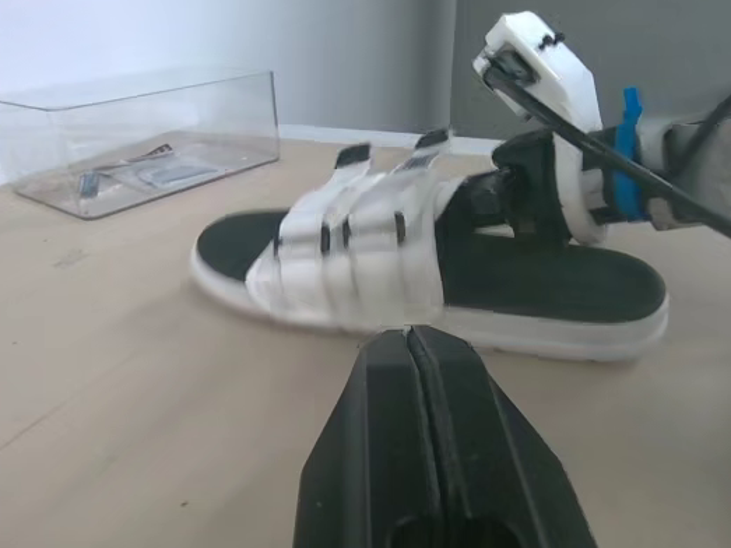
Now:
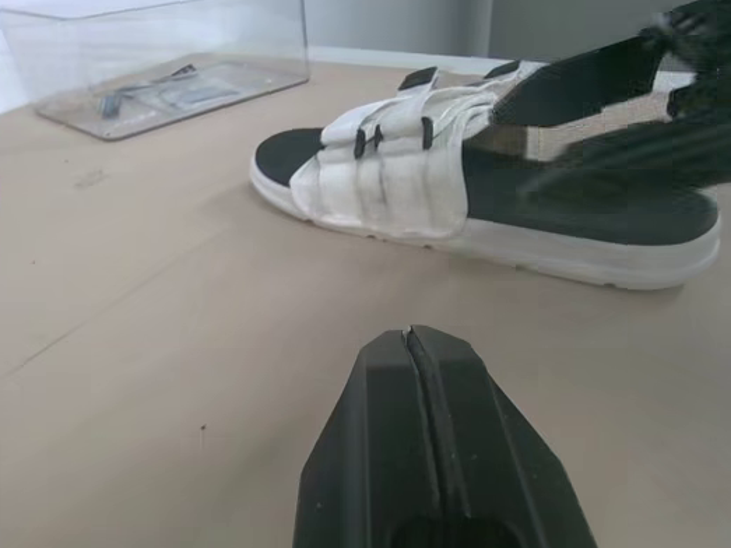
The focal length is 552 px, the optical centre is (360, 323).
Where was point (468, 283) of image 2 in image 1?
hidden
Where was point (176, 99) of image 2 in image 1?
[153, 178]
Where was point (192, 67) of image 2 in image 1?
[168, 146]
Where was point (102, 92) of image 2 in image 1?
[80, 171]
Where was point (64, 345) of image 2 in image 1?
[47, 433]
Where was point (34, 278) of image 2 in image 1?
[14, 363]
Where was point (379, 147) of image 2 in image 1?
[348, 238]
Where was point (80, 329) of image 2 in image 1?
[62, 415]
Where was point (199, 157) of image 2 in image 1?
[177, 235]
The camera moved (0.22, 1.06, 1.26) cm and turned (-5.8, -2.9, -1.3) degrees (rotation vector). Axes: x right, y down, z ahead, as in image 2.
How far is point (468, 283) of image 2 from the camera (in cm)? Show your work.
Match in image 1: hidden, so can't triangulate
Depth ≈ 26.3 cm
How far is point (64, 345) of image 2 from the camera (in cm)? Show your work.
Match in image 1: (47, 433)
Lens distortion: small
With the camera's turn undone = (47, 433) rotated by (5.8, 2.9, 1.3) degrees = (85, 367)
Parallax in y = 367 − 345 = 22 px
Pixels from centre = 367 − 323 = 44 px
Depth = (focal length × move down − pixels from centre × move ahead) / parallax = (552 × 1.06 − 44 × 1.26) / 22 = (585.12 − 55.44) / 22 = 529.68 / 22 = 24.1 cm
